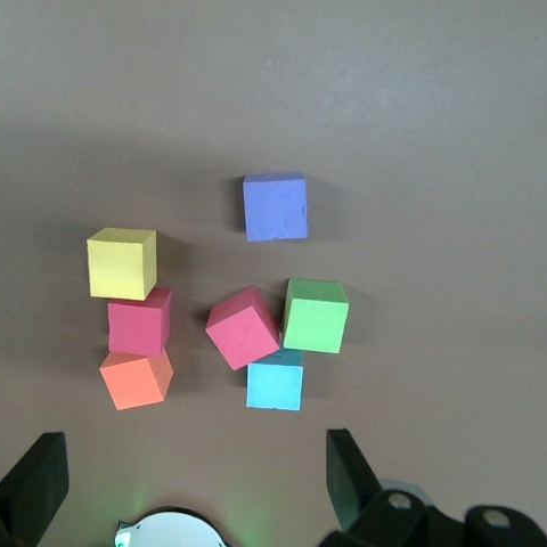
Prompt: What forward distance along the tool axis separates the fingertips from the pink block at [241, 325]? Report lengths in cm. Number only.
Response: 30.5

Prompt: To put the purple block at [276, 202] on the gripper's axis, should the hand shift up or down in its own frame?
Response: up

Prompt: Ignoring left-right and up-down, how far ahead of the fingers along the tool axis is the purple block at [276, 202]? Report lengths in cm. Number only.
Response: 27.3

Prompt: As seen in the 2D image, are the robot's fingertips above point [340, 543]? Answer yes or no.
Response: Yes

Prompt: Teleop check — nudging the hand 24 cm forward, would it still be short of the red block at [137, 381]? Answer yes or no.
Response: Yes

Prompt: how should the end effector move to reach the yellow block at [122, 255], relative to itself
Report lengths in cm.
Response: 9.4 left; 4.6 up; 29.8 forward

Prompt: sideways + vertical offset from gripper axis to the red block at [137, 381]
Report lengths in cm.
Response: 8.8 left; 10.0 down

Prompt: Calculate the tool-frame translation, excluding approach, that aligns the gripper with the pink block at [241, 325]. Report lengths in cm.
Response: 2.9 right; 2.9 down

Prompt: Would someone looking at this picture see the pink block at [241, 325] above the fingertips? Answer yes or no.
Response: Yes

